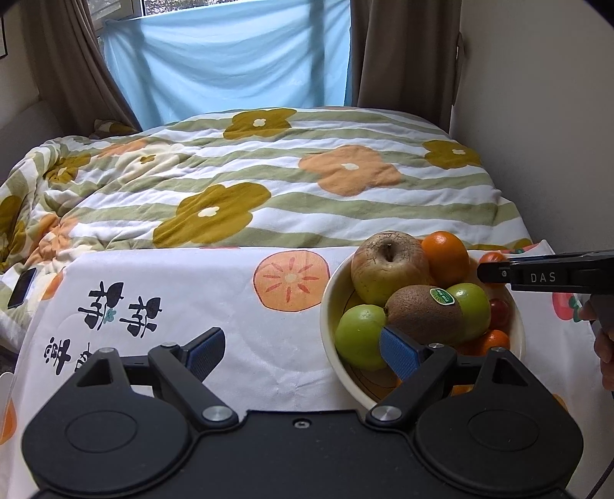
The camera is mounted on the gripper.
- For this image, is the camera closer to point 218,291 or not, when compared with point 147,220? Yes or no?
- Yes
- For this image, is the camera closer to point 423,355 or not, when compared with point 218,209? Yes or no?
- Yes
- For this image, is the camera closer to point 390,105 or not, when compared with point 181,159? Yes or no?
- No
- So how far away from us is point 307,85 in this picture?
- Around 127.0 cm
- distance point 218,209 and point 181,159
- Around 38.5 cm
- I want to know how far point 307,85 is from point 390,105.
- Around 43.9 cm
